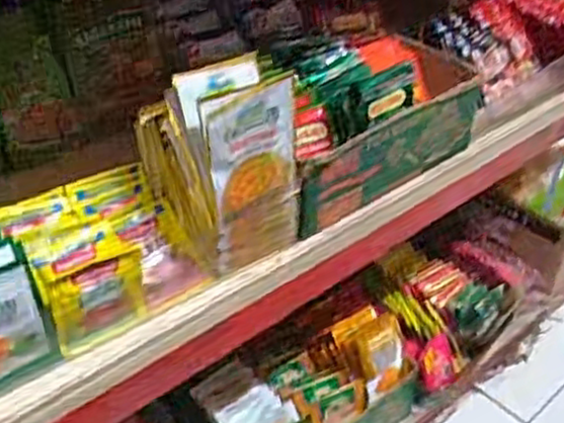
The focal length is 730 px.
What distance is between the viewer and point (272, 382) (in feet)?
3.101

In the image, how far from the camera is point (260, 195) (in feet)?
1.898

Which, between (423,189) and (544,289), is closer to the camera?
(423,189)

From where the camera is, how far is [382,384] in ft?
3.044

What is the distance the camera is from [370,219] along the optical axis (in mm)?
708

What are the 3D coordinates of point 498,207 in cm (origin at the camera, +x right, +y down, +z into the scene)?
(35.8, -0.6, 118.1)

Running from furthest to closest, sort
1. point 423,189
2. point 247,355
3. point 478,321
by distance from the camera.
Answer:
point 478,321 → point 247,355 → point 423,189

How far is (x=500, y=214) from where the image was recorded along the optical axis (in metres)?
1.178

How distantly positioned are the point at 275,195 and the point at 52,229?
17.2 centimetres

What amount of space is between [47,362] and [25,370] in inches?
0.59

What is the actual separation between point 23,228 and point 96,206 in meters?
0.064

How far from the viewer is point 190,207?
1.941ft

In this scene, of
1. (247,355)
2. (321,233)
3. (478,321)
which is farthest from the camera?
(478,321)

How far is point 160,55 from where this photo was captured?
80.9cm

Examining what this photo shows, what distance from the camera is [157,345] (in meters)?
0.580

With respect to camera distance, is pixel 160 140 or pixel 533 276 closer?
pixel 160 140

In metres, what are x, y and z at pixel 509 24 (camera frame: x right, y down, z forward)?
(0.291, -0.239, 0.910)

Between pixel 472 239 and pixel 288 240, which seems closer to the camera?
pixel 288 240

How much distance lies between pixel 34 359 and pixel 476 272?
31.94 inches

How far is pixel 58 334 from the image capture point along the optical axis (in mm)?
522

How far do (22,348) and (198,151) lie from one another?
18.4 cm

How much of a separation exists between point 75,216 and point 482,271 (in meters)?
0.764

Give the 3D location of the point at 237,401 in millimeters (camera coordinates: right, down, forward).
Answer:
(-54, 231, 899)
